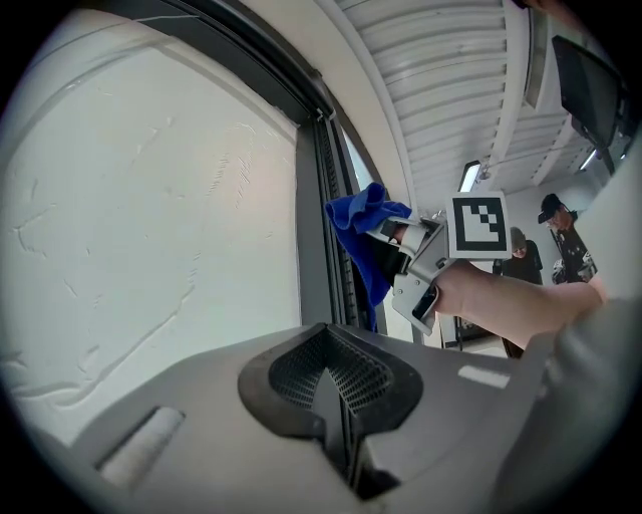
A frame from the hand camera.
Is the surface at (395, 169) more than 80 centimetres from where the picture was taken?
Yes
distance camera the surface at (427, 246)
Around 12.9 centimetres
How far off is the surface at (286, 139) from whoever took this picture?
Around 30.6 centimetres
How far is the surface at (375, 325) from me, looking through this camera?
Around 20.0 centimetres
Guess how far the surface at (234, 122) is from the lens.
Around 18.5 centimetres
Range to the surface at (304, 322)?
Around 21.1 centimetres
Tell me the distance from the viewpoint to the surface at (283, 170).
Around 27.1 centimetres
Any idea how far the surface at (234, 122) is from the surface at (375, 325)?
Around 39.3 centimetres
